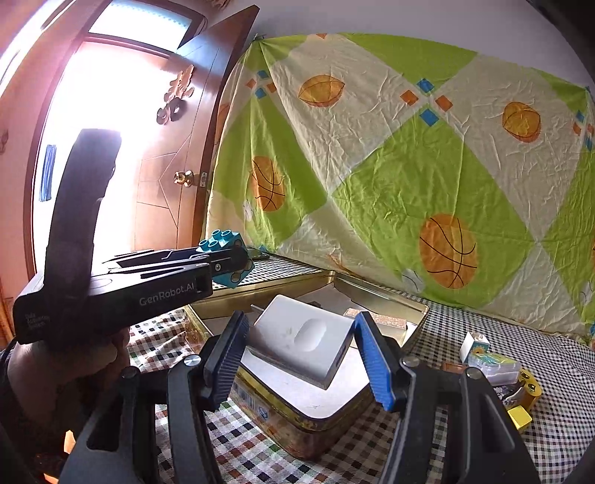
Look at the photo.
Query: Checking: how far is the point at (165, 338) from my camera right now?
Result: Roughly 213 millimeters from the viewpoint.
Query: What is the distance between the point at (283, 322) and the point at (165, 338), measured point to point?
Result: Around 183 millimeters.
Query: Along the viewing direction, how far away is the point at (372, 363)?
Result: Somewhere near 88 millimeters.
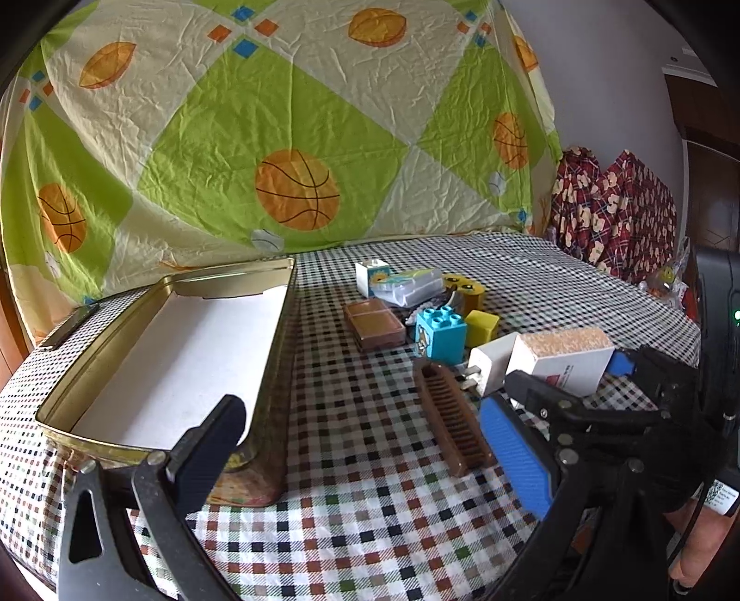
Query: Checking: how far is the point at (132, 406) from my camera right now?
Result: Roughly 169 millimeters from the viewpoint.
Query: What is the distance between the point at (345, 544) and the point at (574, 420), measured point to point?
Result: Around 121 millimeters.
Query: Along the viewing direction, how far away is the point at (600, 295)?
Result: Somewhere near 337 millimeters.
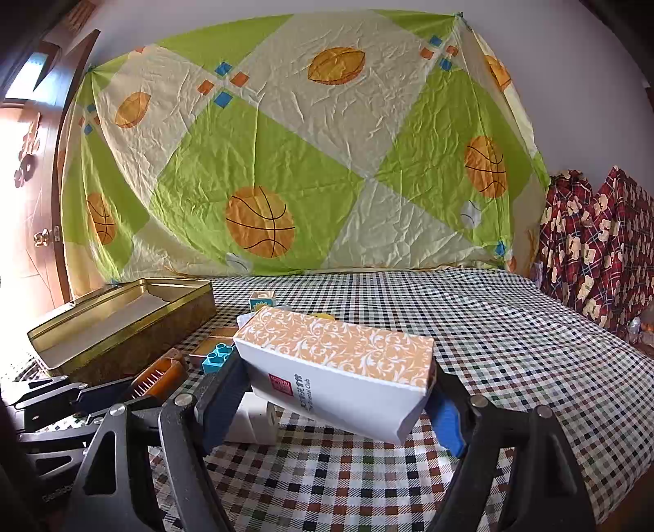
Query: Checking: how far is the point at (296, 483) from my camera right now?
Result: Roughly 111 millimeters from the viewpoint.
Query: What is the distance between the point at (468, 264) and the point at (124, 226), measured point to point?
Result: Around 903 millimeters.
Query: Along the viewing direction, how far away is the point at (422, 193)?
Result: Somewhere near 505 millimeters.
